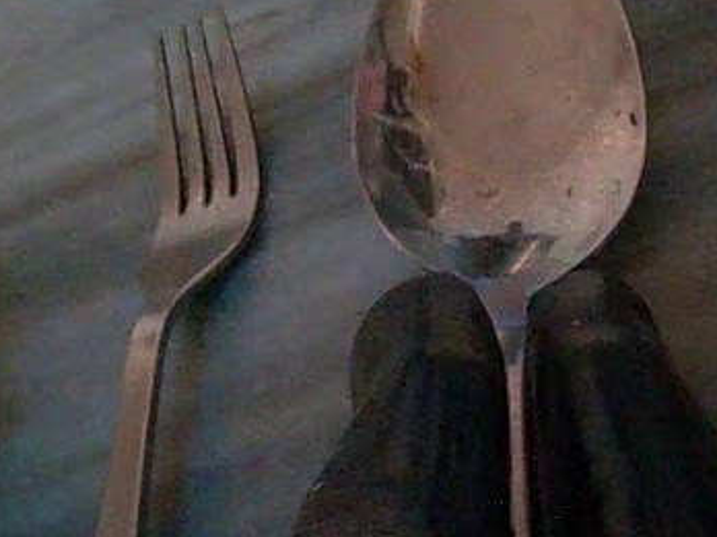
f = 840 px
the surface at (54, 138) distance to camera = 17.4 cm.
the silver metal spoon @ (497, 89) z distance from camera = 11.6 cm.
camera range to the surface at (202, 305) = 12.5 cm.
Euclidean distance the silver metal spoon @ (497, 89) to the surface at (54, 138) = 10.0 cm.
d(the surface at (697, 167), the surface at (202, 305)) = 7.2 cm.
